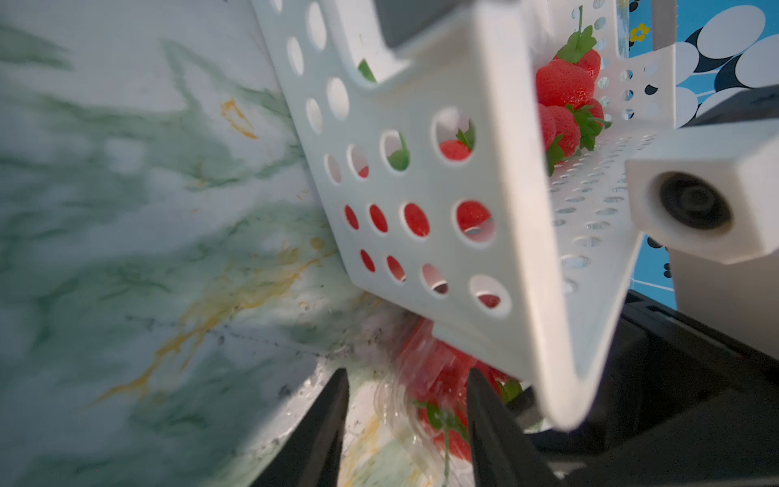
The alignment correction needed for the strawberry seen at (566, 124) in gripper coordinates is 114 mm right and 64 mm up.
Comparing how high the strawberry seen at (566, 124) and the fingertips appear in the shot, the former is higher.
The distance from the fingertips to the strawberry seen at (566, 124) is 188 mm.
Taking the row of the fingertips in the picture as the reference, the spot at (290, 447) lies below it.
